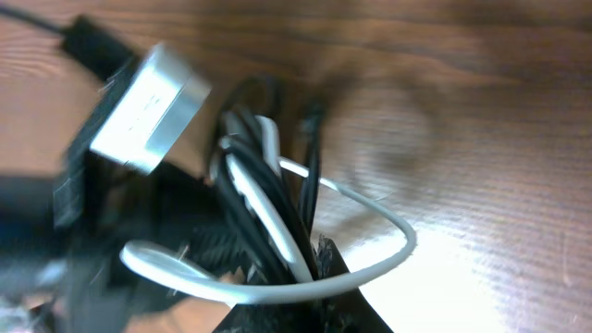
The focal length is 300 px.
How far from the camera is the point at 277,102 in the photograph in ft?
0.646

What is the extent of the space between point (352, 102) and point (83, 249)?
14.5 cm

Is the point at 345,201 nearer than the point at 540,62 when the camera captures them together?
No

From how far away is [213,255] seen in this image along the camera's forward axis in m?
0.160

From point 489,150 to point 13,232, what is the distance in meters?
0.201

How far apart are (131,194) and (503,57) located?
0.175 meters

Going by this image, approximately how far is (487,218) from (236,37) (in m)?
0.188

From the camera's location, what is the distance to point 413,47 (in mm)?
148

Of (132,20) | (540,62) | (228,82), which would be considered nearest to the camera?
(540,62)

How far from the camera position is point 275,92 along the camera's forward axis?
197 millimetres

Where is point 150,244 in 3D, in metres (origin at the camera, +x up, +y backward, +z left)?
(-0.034, -0.129, 0.062)

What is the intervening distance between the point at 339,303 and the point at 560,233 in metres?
0.122

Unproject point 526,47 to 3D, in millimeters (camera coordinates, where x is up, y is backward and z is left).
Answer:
(49, -124, -98)

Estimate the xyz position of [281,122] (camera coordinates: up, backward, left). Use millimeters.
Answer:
(28, -197, 8)

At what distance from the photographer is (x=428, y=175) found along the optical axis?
0.151 m

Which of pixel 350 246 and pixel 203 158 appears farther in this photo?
pixel 203 158

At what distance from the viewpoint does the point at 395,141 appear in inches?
6.23

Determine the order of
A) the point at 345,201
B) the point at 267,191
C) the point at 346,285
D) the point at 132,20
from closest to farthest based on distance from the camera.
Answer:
the point at 346,285 < the point at 267,191 < the point at 345,201 < the point at 132,20

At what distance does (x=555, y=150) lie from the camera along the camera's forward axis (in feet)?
0.404

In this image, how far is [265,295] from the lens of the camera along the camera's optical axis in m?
0.064

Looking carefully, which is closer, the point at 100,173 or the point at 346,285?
the point at 346,285

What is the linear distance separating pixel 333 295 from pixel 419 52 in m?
0.129

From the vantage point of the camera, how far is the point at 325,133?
0.181 metres
